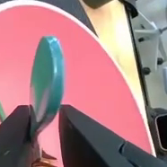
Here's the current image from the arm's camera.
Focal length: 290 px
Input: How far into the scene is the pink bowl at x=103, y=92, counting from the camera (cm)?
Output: 21.3 centimeters
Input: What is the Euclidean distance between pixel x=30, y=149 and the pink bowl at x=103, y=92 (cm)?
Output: 13.4 centimeters
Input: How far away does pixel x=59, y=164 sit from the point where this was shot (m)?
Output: 0.216 meters
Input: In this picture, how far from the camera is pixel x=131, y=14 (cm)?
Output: 50.2 centimeters
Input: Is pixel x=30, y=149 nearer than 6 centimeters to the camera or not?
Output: No
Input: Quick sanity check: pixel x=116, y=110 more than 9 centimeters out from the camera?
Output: Yes
